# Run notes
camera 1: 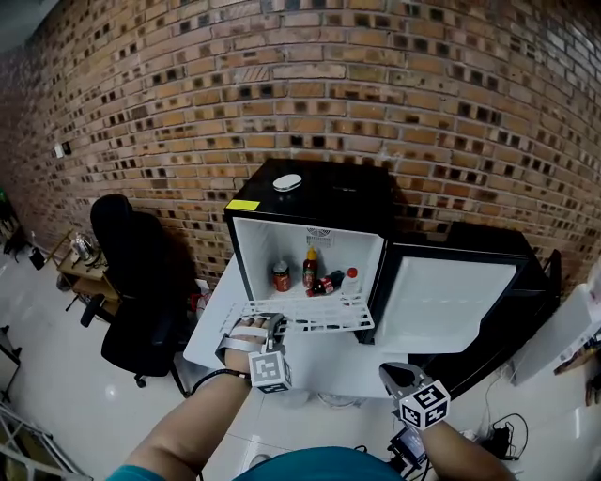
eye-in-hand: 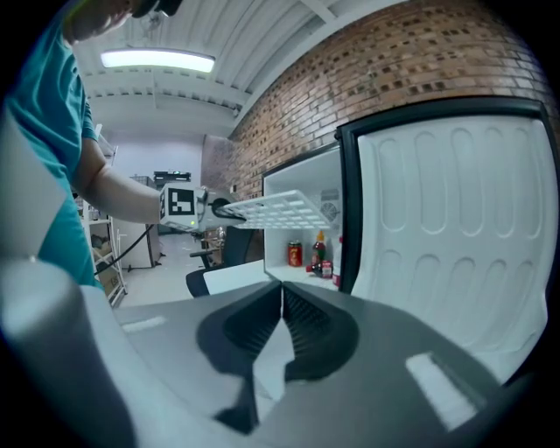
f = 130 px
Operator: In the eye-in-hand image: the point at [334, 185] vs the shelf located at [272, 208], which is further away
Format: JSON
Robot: {"value": "point at [334, 185]"}
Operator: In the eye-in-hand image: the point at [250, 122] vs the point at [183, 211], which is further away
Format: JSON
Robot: {"value": "point at [250, 122]"}
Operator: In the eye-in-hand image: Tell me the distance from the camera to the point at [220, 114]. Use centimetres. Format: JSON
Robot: {"value_cm": 171.3}
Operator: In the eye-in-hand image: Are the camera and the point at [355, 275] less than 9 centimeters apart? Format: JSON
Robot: {"value": false}
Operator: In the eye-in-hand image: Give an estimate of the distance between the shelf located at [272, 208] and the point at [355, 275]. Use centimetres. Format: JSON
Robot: {"value_cm": 19.5}
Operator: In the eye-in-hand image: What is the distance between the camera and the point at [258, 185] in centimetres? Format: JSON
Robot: {"value_cm": 127.1}
